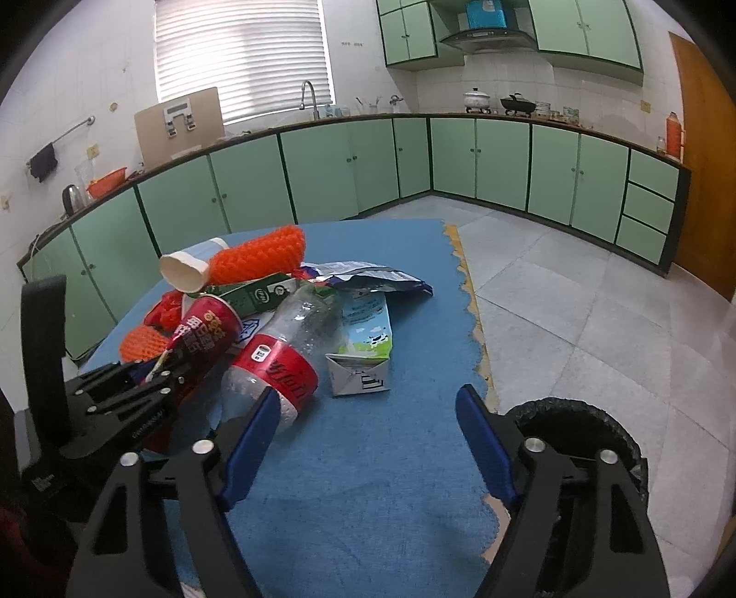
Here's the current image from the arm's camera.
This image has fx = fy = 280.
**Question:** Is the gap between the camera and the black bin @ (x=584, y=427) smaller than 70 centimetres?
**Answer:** Yes.

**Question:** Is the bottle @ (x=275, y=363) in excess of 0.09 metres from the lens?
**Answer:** Yes.

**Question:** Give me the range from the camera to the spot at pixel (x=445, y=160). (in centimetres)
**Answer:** Estimated at 213.1 centimetres.

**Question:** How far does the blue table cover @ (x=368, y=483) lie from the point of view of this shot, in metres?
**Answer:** It's roughly 0.158 metres from the lens.

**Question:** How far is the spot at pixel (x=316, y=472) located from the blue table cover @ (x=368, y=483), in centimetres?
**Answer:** Estimated: 3.6 centimetres.

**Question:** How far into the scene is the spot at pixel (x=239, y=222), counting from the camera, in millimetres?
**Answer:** It's 1493 millimetres away.

